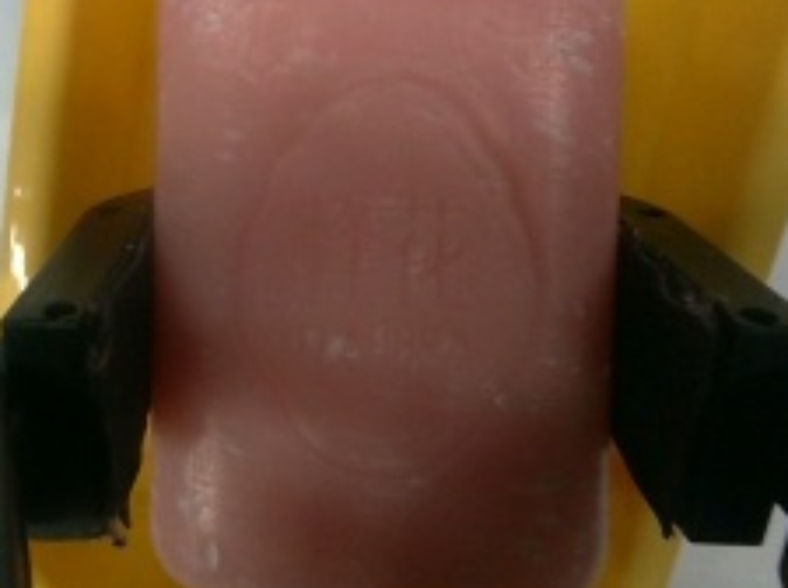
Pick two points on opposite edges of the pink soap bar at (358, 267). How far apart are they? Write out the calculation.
Physical size ≈ 4.5 cm
Endpoints: (154, 263), (610, 273)
Size in pixels = sqrt((610 - 154)^2 + (273 - 263)^2) = 456 px
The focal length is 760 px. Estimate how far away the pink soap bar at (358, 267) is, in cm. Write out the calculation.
Depth = focal length * physical size / size in pixels = 760 * 4.5 / 456 = 7.5 cm
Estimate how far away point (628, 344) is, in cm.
7.8
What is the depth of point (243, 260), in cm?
7.3
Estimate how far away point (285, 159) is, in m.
0.072
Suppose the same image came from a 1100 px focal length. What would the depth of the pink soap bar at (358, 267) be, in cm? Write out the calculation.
Depth = focal length * physical size / size in pixels = 1100 * 4.5 / 456 = 10.9 cm
